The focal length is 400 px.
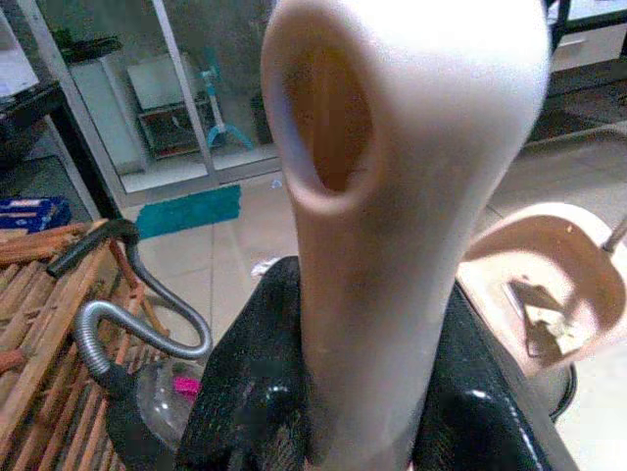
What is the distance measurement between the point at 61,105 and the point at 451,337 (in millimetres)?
1388

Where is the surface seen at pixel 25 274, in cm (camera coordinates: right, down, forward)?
(-51.9, 7.2, 70.6)

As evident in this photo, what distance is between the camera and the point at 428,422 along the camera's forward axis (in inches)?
2.29

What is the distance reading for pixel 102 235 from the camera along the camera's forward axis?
0.765m

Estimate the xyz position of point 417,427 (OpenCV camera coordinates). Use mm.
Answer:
(16, 31, 63)

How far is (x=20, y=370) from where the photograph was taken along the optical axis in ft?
1.714

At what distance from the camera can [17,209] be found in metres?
0.884

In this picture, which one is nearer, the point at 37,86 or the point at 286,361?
the point at 286,361

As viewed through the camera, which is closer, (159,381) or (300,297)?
(300,297)

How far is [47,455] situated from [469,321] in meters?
0.778

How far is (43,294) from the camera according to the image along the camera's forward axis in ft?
2.144

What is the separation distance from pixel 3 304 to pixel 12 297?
0.017 metres

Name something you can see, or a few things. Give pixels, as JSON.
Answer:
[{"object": "dustpan", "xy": [540, 275]}]

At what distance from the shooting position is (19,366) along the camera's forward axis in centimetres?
52.7

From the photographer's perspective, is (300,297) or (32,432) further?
(32,432)

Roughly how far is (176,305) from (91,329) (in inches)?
17.49

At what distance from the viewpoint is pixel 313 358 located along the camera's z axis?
0.060m

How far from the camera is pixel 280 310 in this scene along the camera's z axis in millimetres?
64
